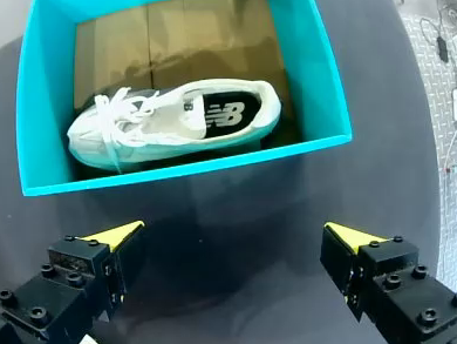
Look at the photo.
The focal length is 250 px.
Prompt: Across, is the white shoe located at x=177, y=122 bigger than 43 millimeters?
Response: Yes

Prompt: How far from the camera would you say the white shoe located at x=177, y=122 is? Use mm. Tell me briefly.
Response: The distance from the camera to the white shoe located at x=177, y=122 is 261 millimeters.

